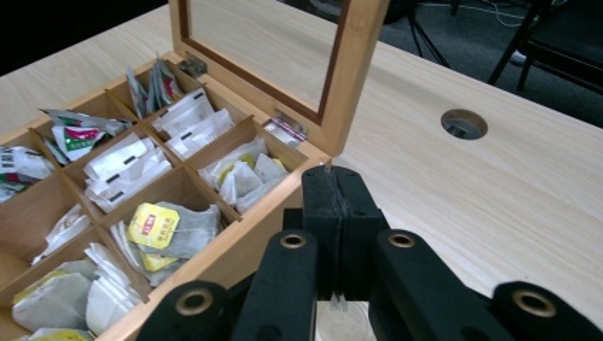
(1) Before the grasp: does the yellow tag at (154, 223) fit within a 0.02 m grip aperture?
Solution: No.
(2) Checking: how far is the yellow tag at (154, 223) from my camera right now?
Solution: 0.22 m.
